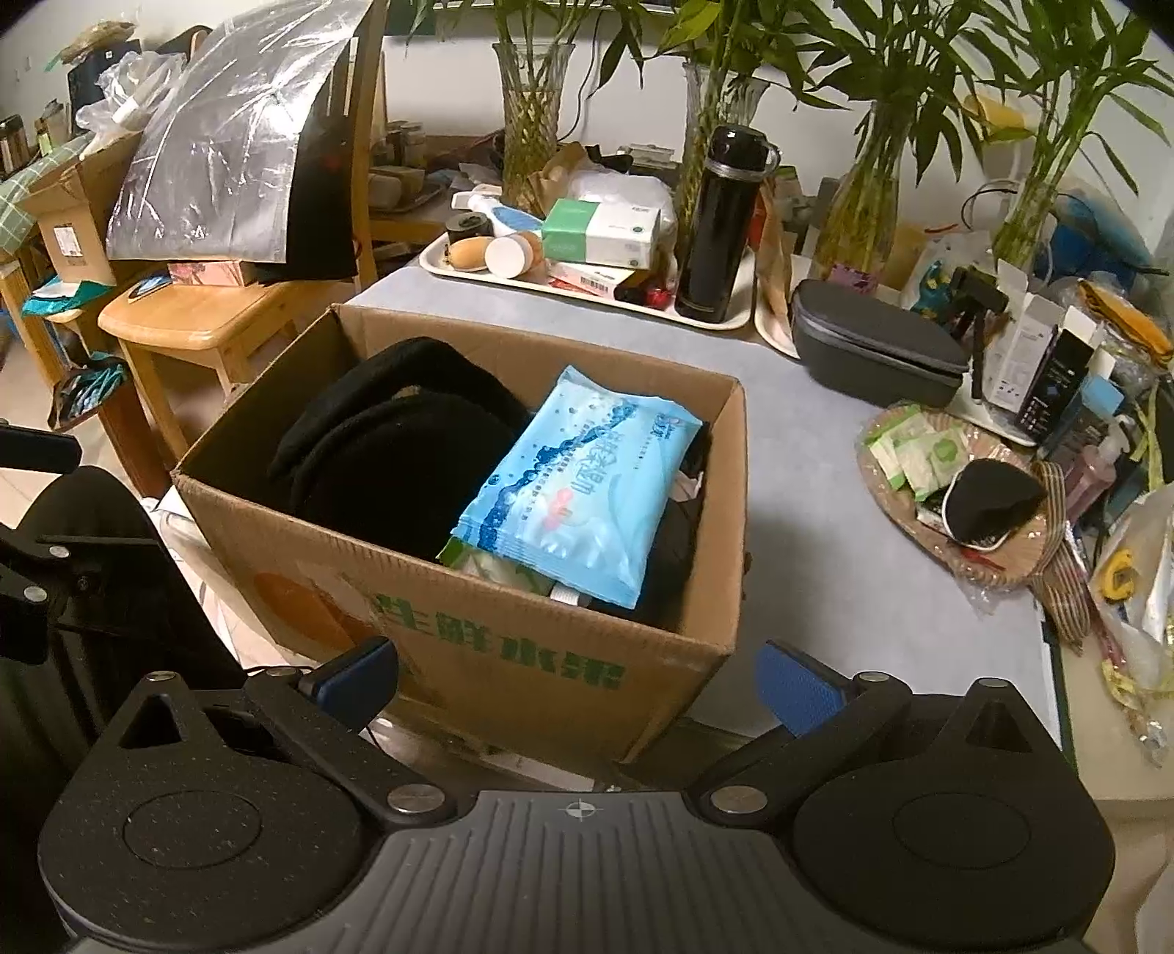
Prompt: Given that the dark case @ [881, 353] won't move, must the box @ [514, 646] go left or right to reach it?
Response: right

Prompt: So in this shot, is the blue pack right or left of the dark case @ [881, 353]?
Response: left

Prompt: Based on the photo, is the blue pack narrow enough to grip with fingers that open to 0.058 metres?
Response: nope

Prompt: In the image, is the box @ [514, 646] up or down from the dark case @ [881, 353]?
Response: down

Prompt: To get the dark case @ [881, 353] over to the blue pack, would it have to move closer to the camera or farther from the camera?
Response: closer

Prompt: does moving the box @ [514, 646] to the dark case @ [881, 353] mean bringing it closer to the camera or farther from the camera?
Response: farther

